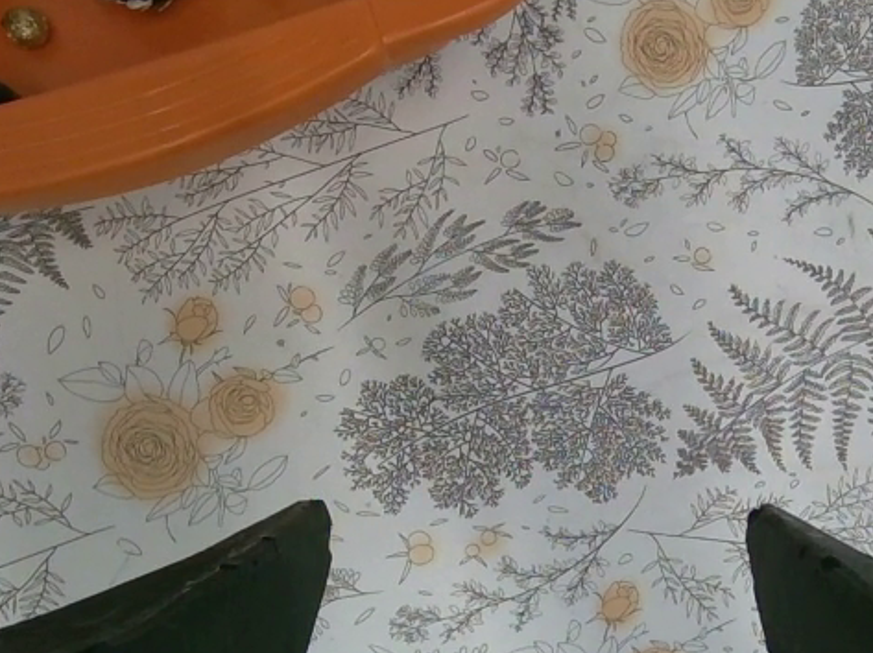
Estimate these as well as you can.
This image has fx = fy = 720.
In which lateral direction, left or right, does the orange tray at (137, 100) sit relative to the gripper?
left
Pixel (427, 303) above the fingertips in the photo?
yes
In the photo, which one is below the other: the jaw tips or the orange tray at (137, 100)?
the jaw tips
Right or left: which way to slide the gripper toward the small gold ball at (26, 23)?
left
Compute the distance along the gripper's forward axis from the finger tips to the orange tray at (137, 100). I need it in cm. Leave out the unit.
10.5
